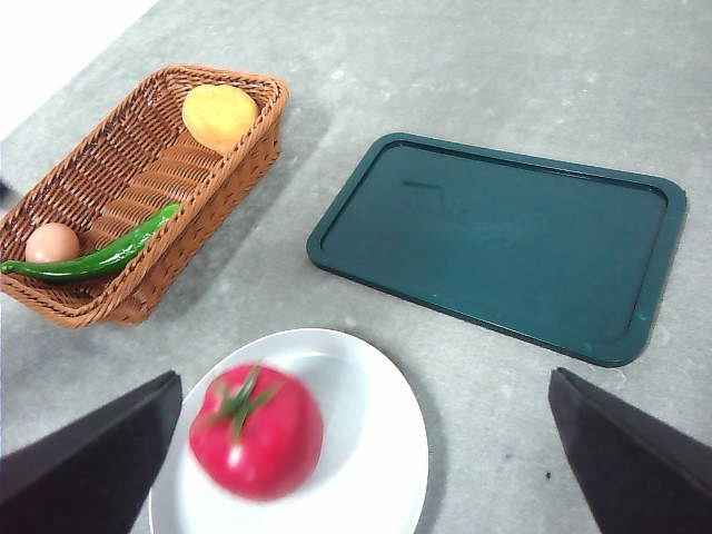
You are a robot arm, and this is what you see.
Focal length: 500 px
If the pepper at (109,258) were pushed straight toward the tomato at (256,442), which way would it move from the camera's view, right or left?
[A] left
[B] right
B
If the gripper shifted slightly left, as seen from its camera, would its distance to the pepper at (109,258) become larger or smaller?
[A] smaller
[B] larger
A
After a quarter turn clockwise of the image, which of the orange-yellow fruit at (218,111) or the tomato at (256,442) lies closer to the right edge?
[A] the orange-yellow fruit
[B] the tomato
A
